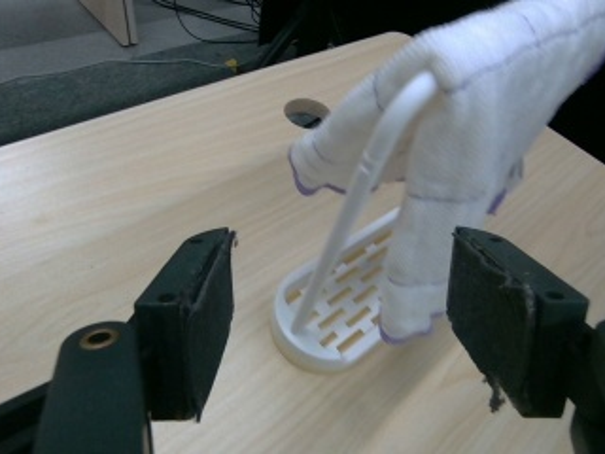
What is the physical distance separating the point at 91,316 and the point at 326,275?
0.155m

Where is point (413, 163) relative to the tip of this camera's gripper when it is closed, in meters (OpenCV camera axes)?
(0.026, -0.029, 0.026)

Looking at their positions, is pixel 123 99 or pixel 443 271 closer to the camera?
pixel 443 271

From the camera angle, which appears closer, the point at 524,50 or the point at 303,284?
the point at 524,50

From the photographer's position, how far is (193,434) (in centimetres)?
21.9

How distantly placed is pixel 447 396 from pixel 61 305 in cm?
24.5

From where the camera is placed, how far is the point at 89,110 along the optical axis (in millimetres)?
1234

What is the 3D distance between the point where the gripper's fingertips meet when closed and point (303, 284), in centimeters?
16.1

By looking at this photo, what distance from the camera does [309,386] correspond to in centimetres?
24.5

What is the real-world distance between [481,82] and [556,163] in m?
0.385

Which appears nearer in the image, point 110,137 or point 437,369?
point 437,369

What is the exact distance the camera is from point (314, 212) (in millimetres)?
332

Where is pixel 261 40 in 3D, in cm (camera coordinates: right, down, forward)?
(-14.0, -64.1, 141.2)

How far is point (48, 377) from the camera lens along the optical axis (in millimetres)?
223

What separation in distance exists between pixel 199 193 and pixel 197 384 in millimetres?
262

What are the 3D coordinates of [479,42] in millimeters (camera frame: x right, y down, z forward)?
(52, -54, 118)

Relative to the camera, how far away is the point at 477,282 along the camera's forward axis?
0.283 feet

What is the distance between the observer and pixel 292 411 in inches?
9.26

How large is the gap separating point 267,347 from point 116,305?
9.7 cm

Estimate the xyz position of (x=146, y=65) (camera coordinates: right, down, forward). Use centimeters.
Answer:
(-53.8, -55.8, 142.0)

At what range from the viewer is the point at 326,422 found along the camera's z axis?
0.235m

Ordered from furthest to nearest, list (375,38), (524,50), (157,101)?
(375,38), (157,101), (524,50)

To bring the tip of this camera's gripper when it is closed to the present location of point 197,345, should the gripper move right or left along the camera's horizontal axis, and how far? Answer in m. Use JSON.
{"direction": "left", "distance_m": 0.031}

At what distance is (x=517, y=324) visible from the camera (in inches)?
2.83

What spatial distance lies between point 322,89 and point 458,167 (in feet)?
1.095

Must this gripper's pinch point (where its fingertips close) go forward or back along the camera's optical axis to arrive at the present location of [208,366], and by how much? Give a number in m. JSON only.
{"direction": "back", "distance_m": 0.033}

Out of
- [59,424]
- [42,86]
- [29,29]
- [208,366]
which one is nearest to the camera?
[59,424]
